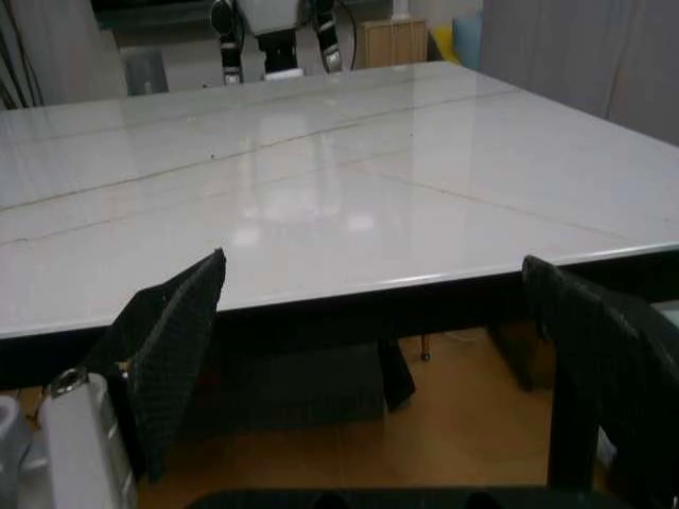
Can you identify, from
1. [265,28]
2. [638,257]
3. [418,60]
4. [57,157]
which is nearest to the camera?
[638,257]

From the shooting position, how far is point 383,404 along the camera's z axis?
1.098m

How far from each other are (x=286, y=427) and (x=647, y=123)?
119.2cm

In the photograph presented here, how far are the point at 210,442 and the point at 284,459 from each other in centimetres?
25.6

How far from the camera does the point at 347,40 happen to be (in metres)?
2.300

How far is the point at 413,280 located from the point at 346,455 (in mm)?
928

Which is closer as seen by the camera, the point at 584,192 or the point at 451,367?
the point at 584,192

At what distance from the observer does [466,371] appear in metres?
1.226

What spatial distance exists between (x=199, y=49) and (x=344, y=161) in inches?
91.85

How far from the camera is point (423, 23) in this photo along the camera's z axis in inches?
82.75

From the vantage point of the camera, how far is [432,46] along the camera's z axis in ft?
7.260

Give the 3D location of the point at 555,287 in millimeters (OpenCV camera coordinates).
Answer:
(67, 8, 105)

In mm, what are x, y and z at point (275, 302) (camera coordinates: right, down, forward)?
(-39, 23, 214)

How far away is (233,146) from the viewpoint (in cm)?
46.7

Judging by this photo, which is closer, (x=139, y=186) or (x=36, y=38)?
(x=139, y=186)

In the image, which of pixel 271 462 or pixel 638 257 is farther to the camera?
pixel 271 462

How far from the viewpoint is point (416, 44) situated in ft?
7.009

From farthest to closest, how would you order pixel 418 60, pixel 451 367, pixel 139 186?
1. pixel 418 60
2. pixel 451 367
3. pixel 139 186

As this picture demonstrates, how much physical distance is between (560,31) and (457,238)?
48.55 inches

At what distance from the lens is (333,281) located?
0.220 meters

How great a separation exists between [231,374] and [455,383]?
769 millimetres

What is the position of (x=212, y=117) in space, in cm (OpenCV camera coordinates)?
(-22.5, -18.5, 61.6)

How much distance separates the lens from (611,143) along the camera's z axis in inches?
14.03
